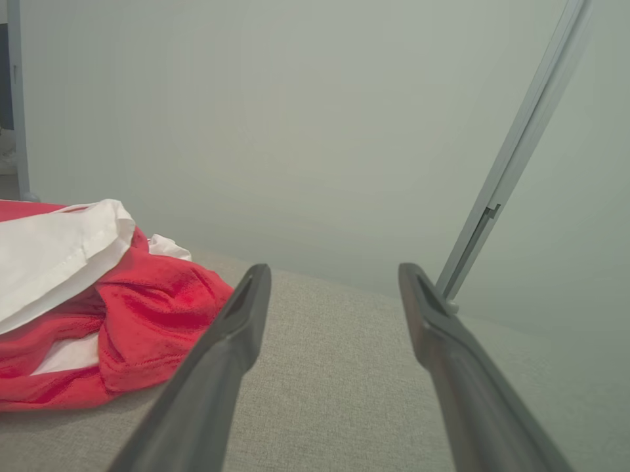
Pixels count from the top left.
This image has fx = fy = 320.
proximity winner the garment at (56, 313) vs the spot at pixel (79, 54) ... garment at (56, 313)
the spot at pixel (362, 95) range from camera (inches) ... 22
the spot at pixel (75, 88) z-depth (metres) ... 0.61
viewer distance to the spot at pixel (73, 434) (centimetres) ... 20
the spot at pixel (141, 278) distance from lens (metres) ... 0.24
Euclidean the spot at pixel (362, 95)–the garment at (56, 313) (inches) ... 21
